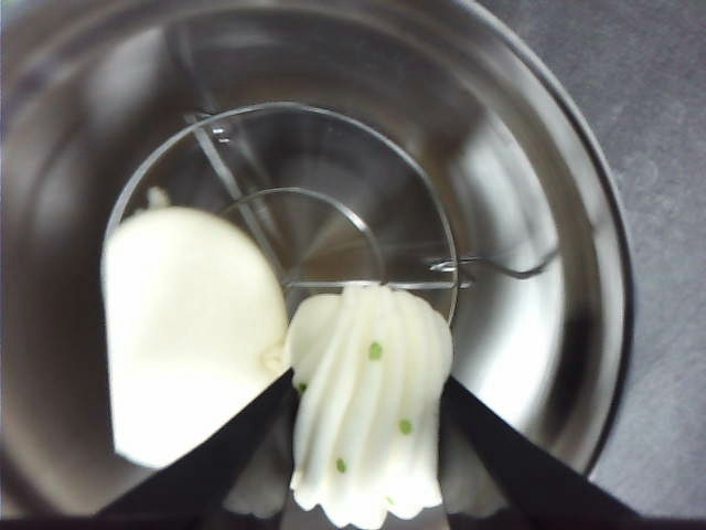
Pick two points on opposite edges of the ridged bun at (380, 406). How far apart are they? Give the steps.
Actual size ~ 2.9 cm
Opposite edges: (299, 406), (439, 406)
Size in pixels = 439 - 299 = 140 px
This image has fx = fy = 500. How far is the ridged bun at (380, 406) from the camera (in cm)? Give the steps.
Depth = focal length * actual size / size in pixels = 500 * 2.9 / 140 = 10.4 cm
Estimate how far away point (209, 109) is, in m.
0.186
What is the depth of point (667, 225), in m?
0.243
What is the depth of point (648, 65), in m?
0.227
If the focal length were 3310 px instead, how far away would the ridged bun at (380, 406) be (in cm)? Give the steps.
Depth = focal length * actual size / size in pixels = 3310 * 2.9 / 140 = 68.6 cm
